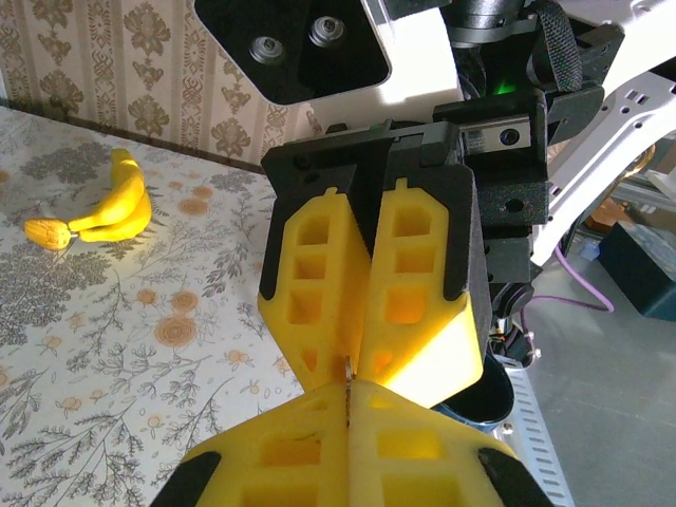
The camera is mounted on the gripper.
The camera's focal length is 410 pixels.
Which is at less depth: the key at (348, 372) or the banana at (107, 211)? the key
Which lies at a shorter distance from the camera: pixel (343, 111) or pixel (241, 269)? pixel (343, 111)
Work out how far pixel (226, 302) is from the camera's viewpoint. (in inches) No need to be exact. 18 inches
How long would a straight line from the banana at (107, 211) to pixel (451, 229) be, in inches? No need to be exact. 18 inches
Figure out the depth difference between pixel (7, 220) and the closer pixel (451, 229)
(in inches) No need to be exact. 14 inches
Compute the depth of pixel (277, 374) in camera coordinates. (in inches) No need to be exact. 16 inches
Depth estimate for pixel (292, 278), please. (in inches) No need to be exact. 5 inches
